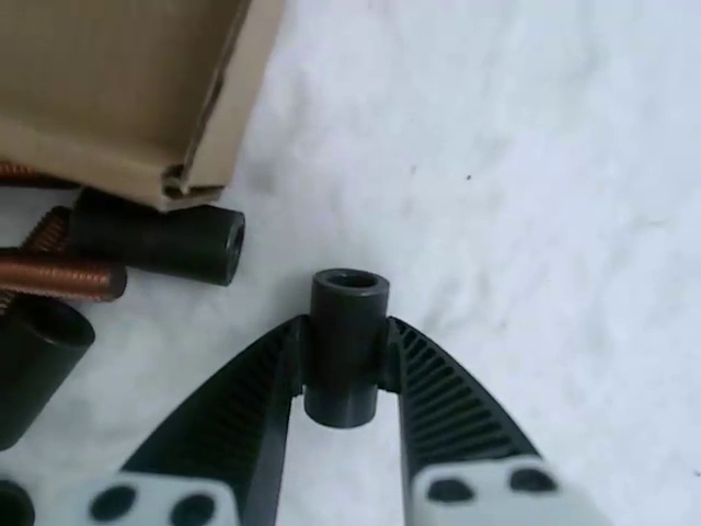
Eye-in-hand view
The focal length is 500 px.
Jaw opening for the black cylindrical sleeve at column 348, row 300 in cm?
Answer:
1.7
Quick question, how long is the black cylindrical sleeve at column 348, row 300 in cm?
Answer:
3.8
